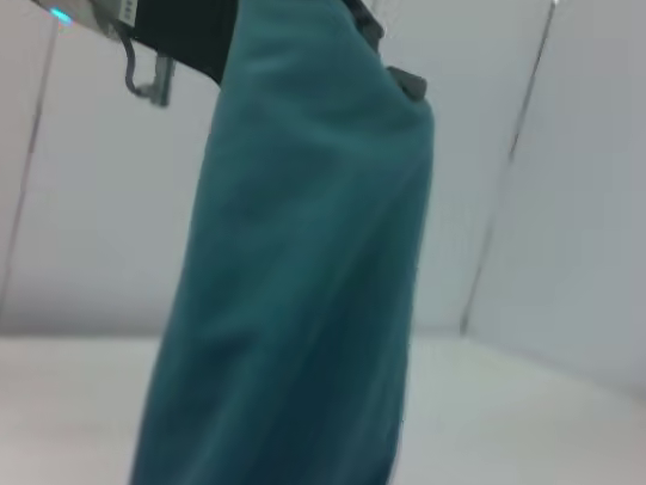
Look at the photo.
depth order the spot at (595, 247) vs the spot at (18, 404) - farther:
the spot at (595, 247)
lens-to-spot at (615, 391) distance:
110cm
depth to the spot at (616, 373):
110cm
